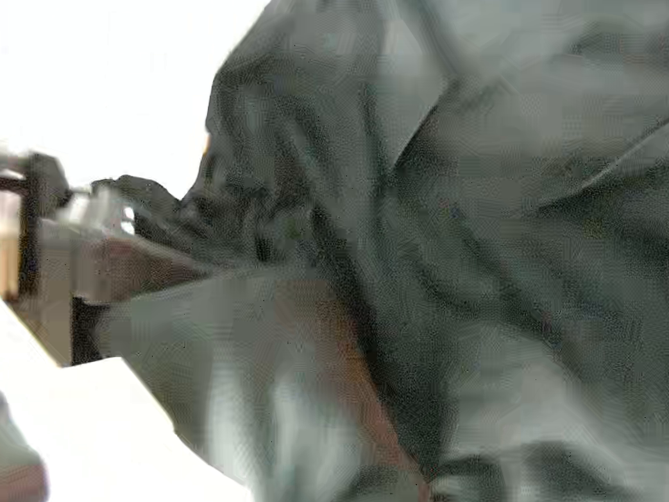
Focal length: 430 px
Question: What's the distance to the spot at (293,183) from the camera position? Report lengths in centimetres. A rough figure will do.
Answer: About 22 centimetres

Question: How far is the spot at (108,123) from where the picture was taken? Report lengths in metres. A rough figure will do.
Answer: About 0.39 metres

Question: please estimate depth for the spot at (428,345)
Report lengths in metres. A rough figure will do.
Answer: About 0.17 metres

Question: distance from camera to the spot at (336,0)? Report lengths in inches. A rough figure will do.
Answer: About 8 inches

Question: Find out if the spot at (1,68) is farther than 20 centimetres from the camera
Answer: Yes

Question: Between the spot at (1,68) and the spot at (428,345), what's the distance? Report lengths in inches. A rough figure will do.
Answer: About 25 inches

